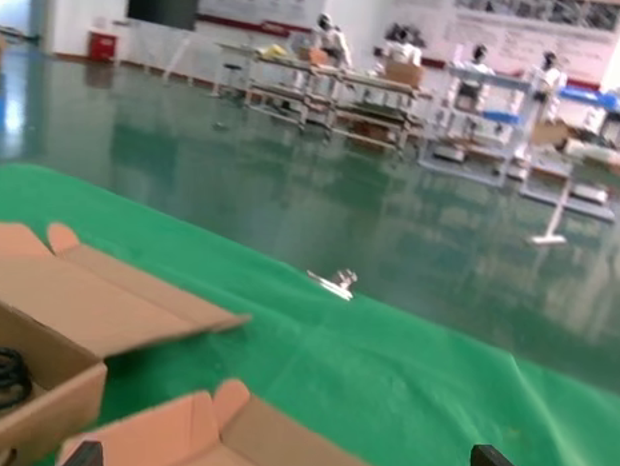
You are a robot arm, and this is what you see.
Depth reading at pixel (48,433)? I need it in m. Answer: ~0.34 meters.
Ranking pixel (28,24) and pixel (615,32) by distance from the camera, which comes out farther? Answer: Pixel (28,24).
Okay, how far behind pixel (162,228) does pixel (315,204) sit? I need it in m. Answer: ~2.53 meters.
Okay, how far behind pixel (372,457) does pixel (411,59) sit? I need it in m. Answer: ~4.48 meters.
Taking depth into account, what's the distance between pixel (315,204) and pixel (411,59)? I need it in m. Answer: ~2.33 meters.
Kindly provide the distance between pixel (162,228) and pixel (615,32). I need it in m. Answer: ~4.98 meters.
